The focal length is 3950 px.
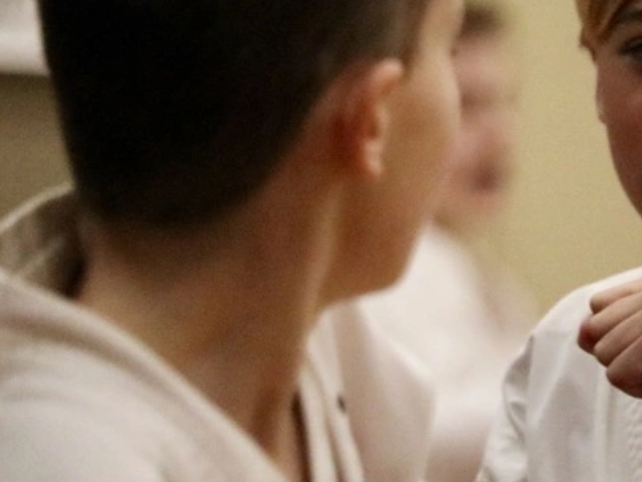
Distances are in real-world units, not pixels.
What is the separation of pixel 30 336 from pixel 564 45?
6980 millimetres

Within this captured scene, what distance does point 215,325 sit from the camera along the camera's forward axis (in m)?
2.49

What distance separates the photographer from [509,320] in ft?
28.7

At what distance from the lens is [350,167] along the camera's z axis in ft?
8.20

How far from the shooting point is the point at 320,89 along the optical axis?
2447mm

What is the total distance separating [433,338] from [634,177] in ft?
14.8

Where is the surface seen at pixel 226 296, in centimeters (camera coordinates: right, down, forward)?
(-6, 3, 248)

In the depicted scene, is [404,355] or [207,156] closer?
[207,156]

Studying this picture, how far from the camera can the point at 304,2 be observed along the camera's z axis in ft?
7.84

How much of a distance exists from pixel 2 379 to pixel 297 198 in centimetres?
22

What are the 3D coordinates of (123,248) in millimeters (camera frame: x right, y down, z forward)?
(-125, 5, 2504)

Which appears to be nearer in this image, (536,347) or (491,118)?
(536,347)

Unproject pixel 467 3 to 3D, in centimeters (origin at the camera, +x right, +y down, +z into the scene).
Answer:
(33, -52, 874)

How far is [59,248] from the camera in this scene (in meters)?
2.60

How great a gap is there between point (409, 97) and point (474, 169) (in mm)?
6197

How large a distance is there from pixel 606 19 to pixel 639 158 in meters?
0.15

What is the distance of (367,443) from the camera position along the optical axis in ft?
9.24

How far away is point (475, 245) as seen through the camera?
30.2ft

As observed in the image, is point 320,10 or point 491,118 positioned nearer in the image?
point 320,10

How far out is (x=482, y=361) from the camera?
26.3ft

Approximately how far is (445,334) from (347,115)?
5.49m

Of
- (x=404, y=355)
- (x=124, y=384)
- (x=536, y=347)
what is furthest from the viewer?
(x=536, y=347)

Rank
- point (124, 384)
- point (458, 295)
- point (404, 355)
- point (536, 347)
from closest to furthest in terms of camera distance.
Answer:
point (124, 384) < point (404, 355) < point (536, 347) < point (458, 295)
